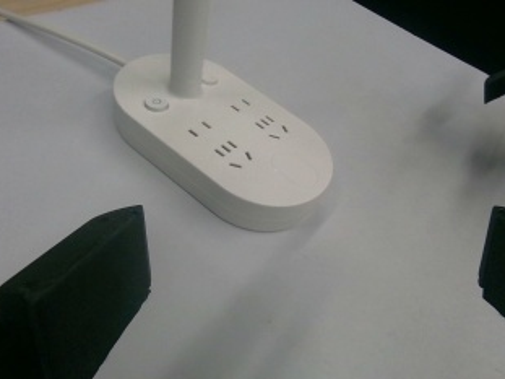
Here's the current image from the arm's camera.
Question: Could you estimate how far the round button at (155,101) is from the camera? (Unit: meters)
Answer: 0.245 meters

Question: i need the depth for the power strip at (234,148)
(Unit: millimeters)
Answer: 240 millimeters

